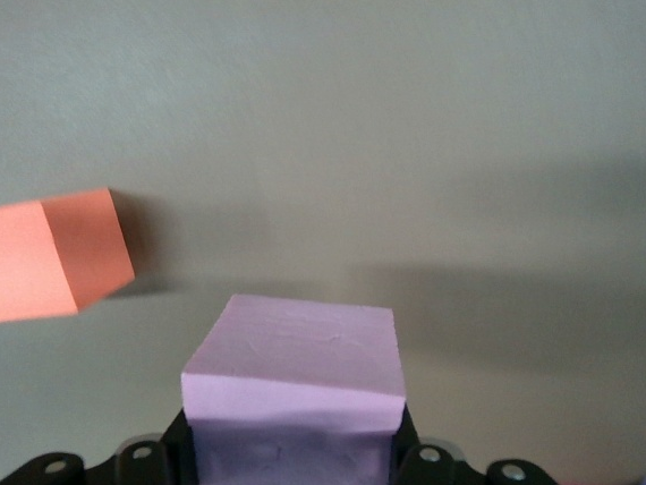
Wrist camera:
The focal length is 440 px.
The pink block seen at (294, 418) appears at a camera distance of 122 mm.
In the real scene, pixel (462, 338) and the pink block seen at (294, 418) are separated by 182 mm, point to point.
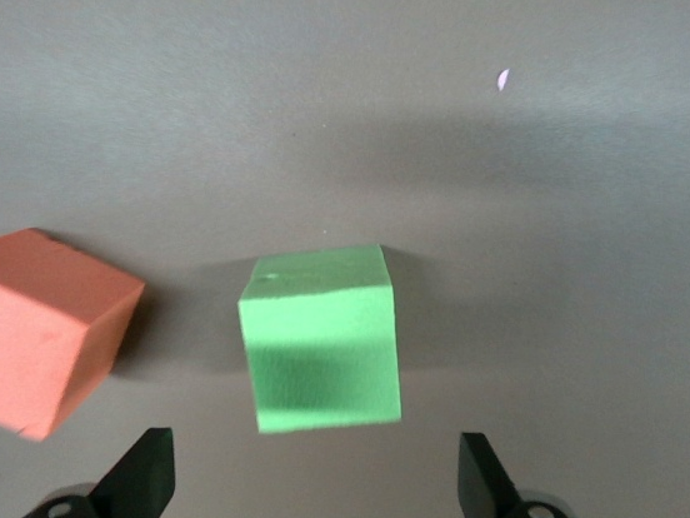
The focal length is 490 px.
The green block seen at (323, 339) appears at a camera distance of 193 mm.
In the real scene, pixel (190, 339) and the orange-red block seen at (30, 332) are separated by 79 mm, point to point.
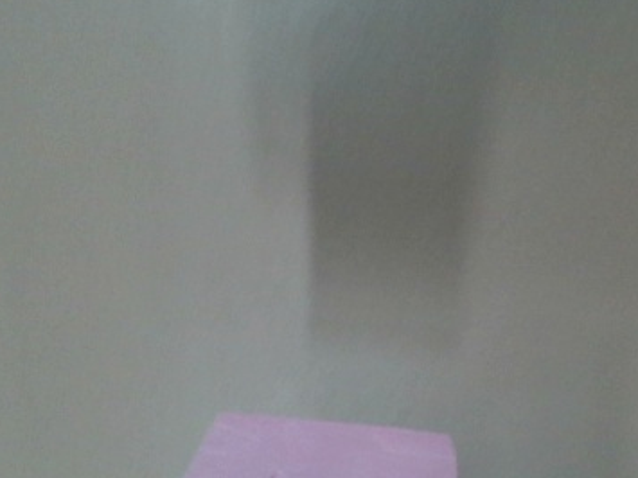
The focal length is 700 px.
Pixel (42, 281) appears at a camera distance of 299 mm.
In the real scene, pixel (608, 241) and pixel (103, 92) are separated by 210 mm, point to point.
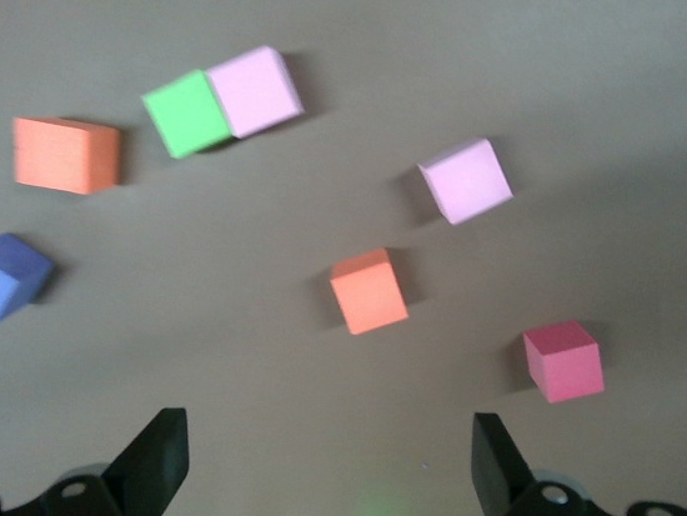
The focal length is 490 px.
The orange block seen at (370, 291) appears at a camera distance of 482 mm.
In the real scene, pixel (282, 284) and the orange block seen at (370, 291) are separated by 112 mm, point to point.
